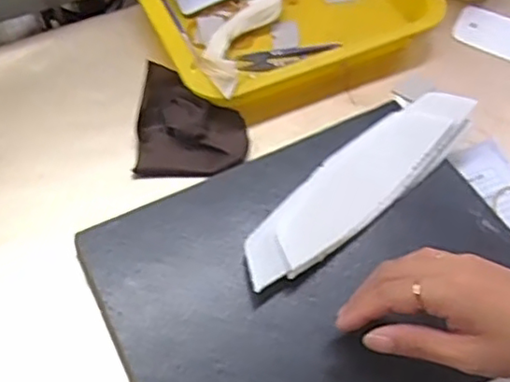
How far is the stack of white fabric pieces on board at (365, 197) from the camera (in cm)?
49.2
